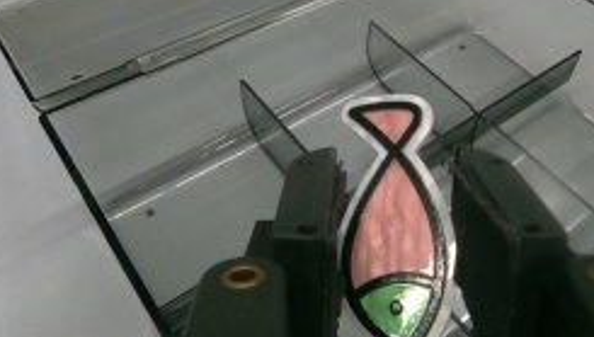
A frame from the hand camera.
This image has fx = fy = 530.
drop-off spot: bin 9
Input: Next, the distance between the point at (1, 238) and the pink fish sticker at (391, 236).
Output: about 142 mm
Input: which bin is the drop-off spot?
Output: the drop-off spot is bin 9.
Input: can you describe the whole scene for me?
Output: two dark gripper jaws come in from the bottom of the view, with a pink and green fish cutout between them. behind it are clear plastic trays, one with thin see-through dividers, on a pale surface.
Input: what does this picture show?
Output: a flat fish shape with a pink body and a green head sits between two dark gripper fingers, with clear plastic trays behind it.
